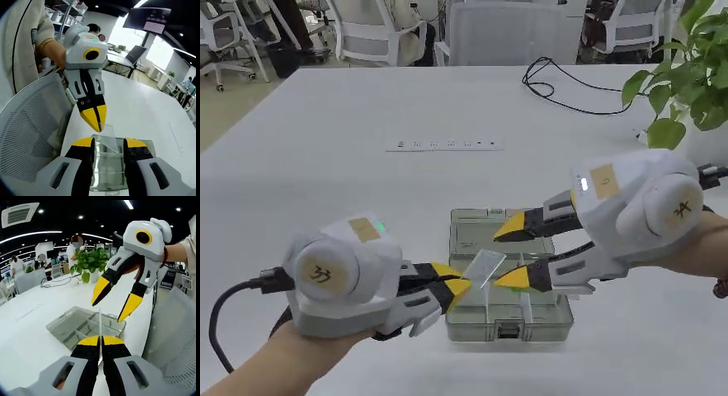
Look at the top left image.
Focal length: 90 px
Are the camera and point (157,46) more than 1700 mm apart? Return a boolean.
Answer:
True
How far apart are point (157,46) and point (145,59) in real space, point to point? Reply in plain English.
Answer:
Measured point to point, point (157,46) and point (145,59) are 115.0 cm apart.
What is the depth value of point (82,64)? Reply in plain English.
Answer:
The camera sees point (82,64) at a depth of 14.5 cm.
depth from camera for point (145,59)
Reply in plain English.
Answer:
From the viewpoint of this photo, point (145,59) is 404.3 cm away.
